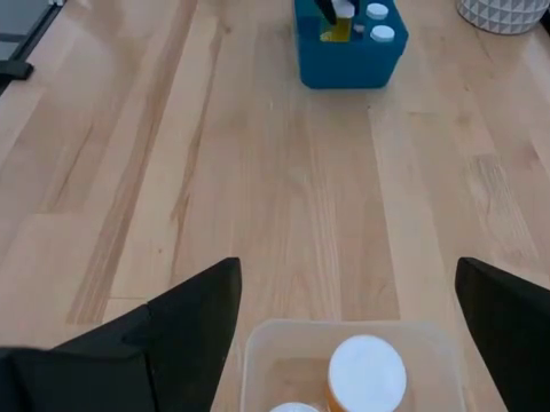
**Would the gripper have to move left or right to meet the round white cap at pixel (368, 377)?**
Right.

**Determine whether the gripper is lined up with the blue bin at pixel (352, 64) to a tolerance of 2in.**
No.

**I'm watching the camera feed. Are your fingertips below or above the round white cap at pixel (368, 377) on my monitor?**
Above.

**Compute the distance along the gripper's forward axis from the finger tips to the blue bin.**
14.1in.

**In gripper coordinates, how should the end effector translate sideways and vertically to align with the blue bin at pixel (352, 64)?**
1.3in right, then 2.4in up.

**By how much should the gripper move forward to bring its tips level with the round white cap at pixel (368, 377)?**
2.6in.

